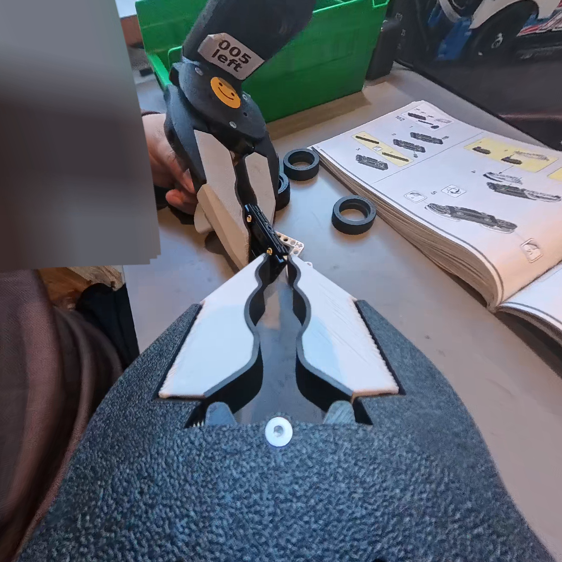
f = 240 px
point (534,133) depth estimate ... 288 millimeters
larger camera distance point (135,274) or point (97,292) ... point (97,292)
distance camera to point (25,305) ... 199 millimeters
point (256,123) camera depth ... 200 millimeters
